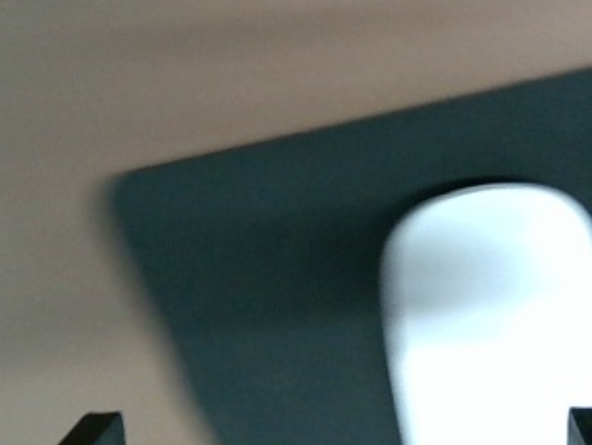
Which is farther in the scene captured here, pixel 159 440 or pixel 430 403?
pixel 159 440

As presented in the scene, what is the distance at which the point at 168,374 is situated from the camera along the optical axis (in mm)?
250

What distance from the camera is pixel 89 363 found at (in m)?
0.25

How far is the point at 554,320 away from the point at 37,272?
152mm

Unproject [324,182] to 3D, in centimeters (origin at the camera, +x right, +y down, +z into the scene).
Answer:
(0.8, -1.2, 21.1)

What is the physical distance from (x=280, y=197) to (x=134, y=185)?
1.59 inches

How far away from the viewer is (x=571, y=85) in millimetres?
192

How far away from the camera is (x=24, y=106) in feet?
0.67

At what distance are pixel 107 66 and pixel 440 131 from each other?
0.09m

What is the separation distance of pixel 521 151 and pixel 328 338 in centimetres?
8.5

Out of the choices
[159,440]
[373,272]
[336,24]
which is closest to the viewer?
[336,24]

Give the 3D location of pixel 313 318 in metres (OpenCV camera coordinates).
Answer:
(0.006, 0.029, 0.236)

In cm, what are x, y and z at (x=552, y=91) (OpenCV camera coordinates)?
(6.9, -3.5, 19.3)

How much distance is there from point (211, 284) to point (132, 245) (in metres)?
0.03

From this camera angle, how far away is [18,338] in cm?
24.5

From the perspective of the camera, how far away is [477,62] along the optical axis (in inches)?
7.49

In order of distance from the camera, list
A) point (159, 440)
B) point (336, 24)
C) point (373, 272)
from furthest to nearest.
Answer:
point (159, 440) > point (373, 272) > point (336, 24)

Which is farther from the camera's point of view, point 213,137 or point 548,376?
point 548,376

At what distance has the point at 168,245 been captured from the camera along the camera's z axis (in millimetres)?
225

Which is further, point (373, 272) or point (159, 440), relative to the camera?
point (159, 440)

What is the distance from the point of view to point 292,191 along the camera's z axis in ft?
0.70

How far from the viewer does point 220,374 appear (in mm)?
249

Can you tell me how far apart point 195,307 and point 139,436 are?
0.06 metres
